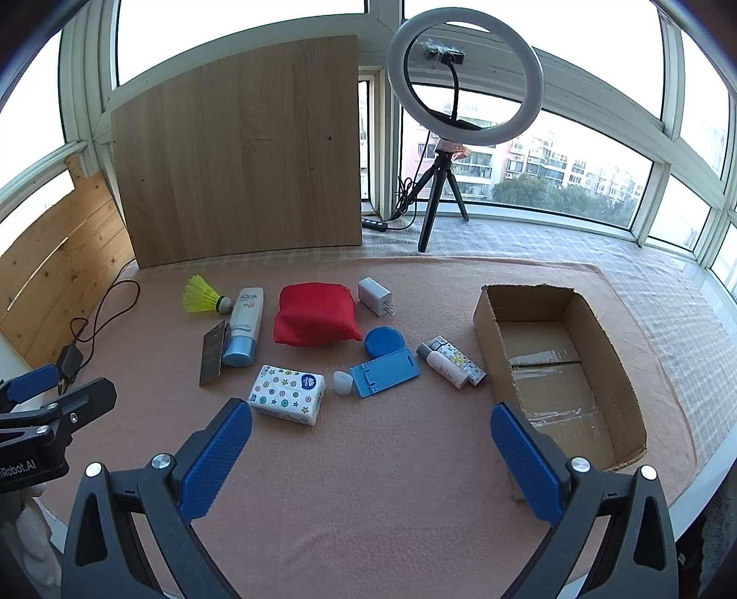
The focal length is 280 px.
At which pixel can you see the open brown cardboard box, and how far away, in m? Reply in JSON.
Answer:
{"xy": [559, 364], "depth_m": 0.324}

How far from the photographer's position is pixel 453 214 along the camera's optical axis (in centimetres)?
61.8

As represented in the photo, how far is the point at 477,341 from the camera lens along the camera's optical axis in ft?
1.192

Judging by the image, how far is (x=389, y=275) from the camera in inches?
18.21

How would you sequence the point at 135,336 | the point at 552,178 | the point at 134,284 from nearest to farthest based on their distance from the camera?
the point at 135,336, the point at 134,284, the point at 552,178

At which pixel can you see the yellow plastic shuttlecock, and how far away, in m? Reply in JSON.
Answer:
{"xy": [202, 296], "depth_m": 0.382}

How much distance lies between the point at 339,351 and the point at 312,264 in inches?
7.79

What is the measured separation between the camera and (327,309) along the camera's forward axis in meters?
0.341

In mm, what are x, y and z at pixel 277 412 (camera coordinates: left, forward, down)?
(95, 274, 95)

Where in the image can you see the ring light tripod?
(437,198)

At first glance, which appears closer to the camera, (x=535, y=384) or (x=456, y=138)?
(x=535, y=384)

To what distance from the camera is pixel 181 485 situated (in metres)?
0.056

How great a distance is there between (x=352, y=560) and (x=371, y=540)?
28mm

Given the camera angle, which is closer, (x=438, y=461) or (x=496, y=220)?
(x=438, y=461)

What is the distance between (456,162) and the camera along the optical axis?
567mm

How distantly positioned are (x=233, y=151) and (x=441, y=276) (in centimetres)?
43.7

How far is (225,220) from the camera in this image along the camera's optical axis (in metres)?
0.482

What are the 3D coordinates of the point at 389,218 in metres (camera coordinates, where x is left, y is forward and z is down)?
(-0.044, 0.600, -0.224)

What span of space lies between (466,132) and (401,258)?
25.7cm

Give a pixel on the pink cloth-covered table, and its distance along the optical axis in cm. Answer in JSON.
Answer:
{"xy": [368, 484], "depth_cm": 24.3}

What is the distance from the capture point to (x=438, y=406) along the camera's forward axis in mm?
301
